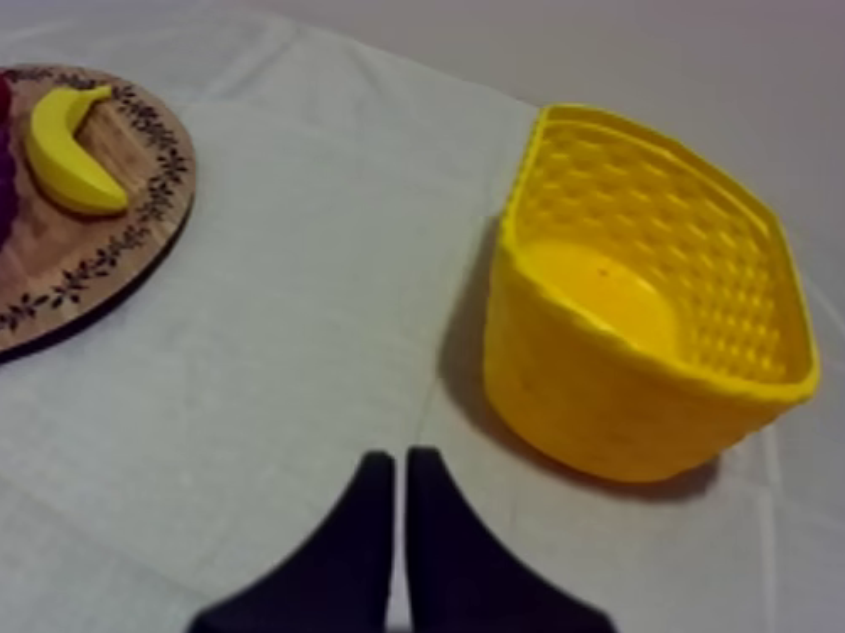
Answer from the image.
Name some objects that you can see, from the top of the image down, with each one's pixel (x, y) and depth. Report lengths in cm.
yellow toy banana: [61, 166], 33.0 cm
yellow plastic basket: [646, 313], 43.8 cm

